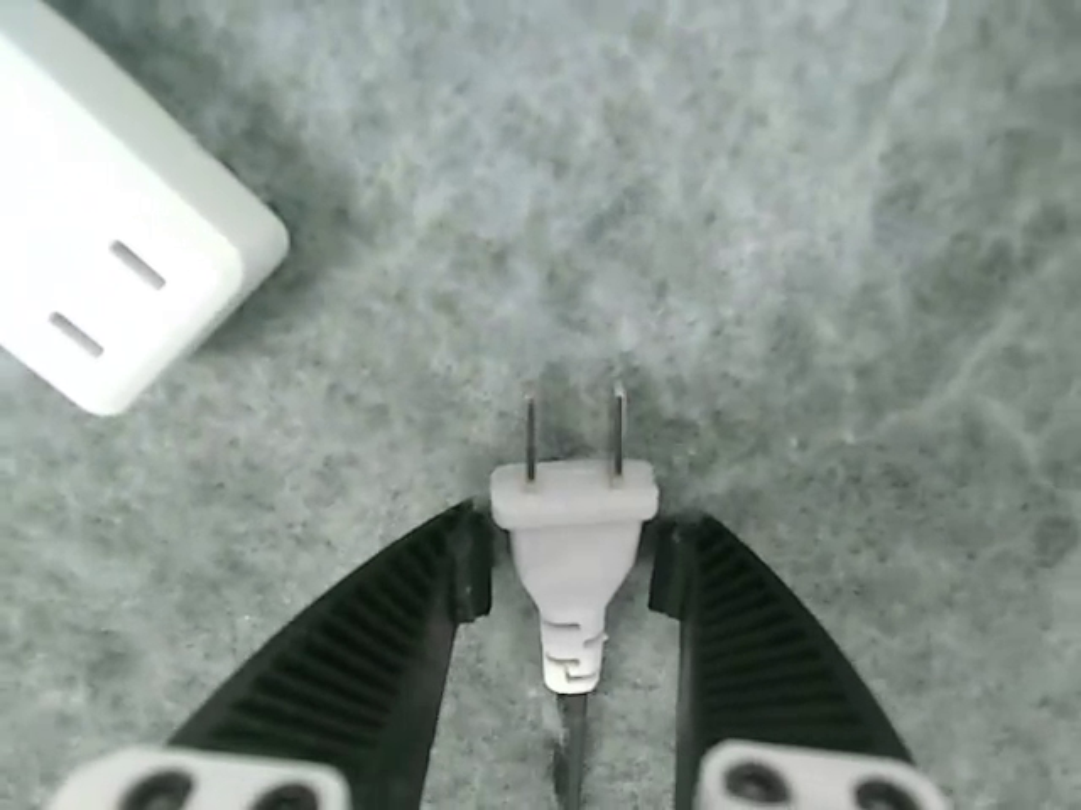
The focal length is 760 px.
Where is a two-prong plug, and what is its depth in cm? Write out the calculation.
Location: (575, 503)
Edges: (514, 558), (652, 516)
Size in pixels = sqrt((652 - 514)^2 + (558 - 516)^2) = 144 px
Real size ≈ 2.2 cm
Depth = focal length * real size / size in pixels = 760 * 2.2 / 144 = 11.6 cm
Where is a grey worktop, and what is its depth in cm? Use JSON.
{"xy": [845, 253], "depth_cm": 11.0}
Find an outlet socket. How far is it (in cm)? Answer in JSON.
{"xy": [102, 253], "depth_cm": 9.4}
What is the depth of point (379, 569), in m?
0.106
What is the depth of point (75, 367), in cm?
9.9
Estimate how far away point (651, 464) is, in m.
0.122
